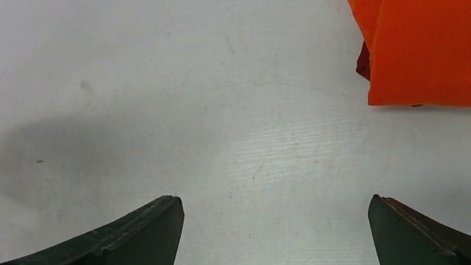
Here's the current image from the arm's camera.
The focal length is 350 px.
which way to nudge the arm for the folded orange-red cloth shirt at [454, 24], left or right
right
